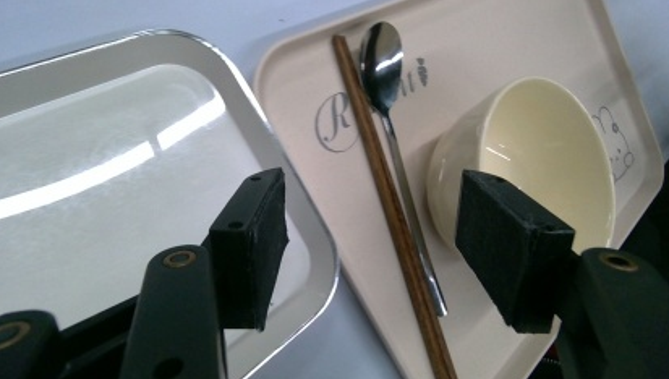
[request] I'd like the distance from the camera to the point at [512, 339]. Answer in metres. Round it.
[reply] 0.25 m
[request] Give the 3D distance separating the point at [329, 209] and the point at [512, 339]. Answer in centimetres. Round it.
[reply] 18 cm
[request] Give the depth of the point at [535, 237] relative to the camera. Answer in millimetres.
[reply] 71 mm
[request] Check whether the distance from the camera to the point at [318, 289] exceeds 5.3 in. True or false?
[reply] true
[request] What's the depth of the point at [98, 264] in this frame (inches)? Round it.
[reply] 6 in
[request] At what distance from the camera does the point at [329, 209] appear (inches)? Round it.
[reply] 8 in
